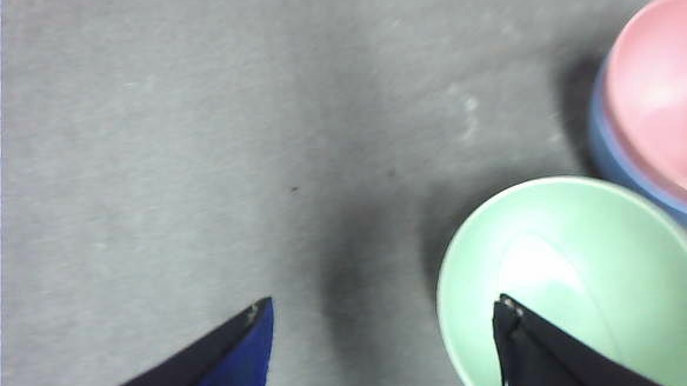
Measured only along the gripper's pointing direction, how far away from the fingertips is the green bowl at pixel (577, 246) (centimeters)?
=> Along where the gripper points, the separation between its tips and the green bowl at pixel (577, 246) is 20.7 cm.
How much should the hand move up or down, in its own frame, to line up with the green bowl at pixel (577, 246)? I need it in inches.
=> For the arm to point straight at the green bowl at pixel (577, 246), its up/down shift in the gripper's frame is 3.1 in down.
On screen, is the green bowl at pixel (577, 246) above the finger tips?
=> Yes.
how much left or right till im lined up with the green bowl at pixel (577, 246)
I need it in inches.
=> I need to move sideways to line up with the green bowl at pixel (577, 246), and the move is 5.0 in to the right.
